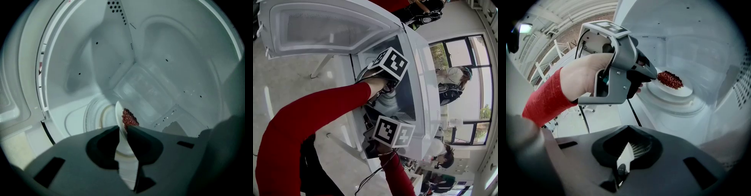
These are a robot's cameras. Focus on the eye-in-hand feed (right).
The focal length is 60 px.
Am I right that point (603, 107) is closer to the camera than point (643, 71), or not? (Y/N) N
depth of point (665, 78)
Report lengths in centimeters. 15.9 cm
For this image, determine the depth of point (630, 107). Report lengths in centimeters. 21.1 cm
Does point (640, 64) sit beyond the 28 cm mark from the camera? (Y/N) N
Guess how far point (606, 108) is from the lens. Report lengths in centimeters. 115.8 cm
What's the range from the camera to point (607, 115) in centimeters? 101.8 cm
